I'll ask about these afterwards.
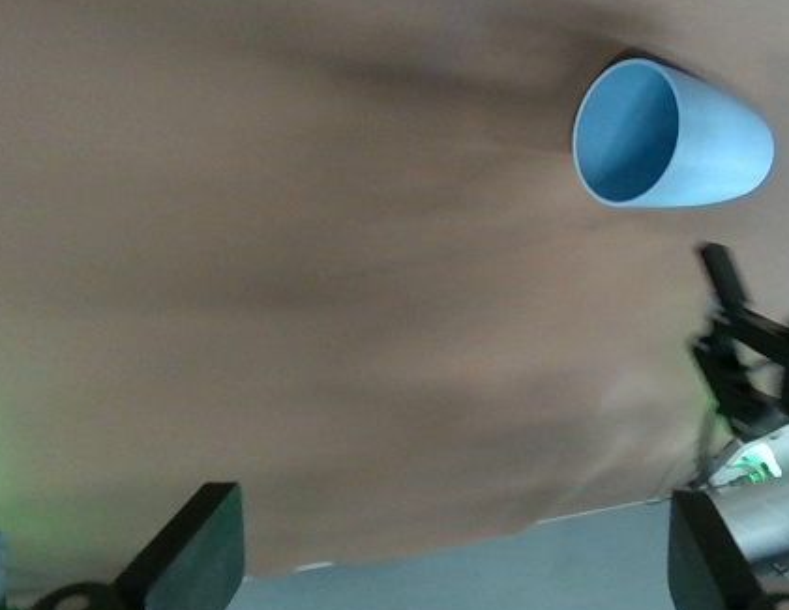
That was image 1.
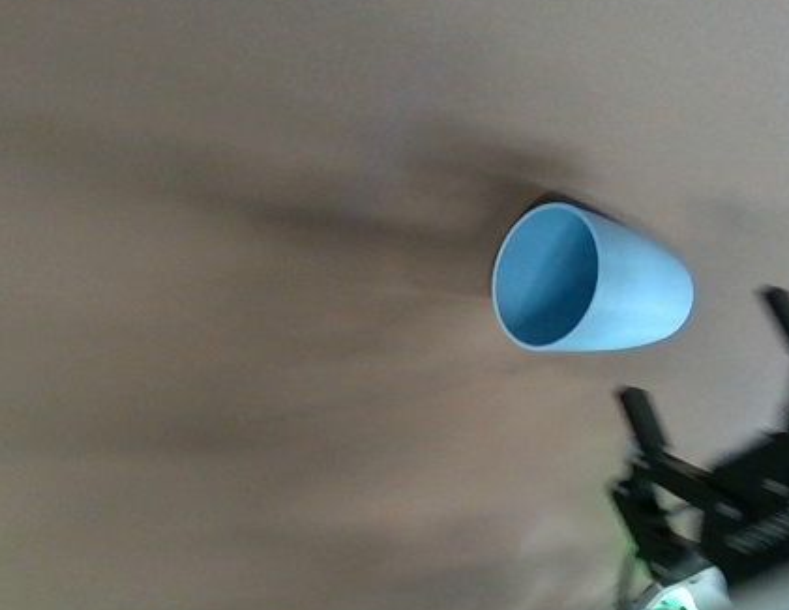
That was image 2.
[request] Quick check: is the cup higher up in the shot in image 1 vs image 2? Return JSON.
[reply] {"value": "yes"}
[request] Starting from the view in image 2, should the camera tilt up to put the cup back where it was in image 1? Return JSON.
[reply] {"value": "no"}
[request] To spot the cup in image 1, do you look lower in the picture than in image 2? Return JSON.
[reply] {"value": "no"}
